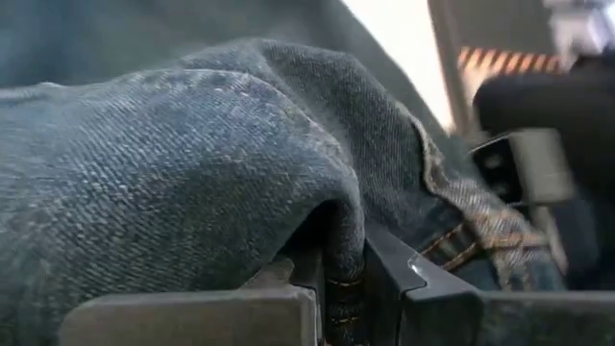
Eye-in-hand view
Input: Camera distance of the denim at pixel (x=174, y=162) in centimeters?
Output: 7.2 centimetres
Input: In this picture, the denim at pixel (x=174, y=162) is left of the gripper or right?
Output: left
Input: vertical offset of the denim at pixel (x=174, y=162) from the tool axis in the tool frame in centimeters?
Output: up 3.4 centimetres
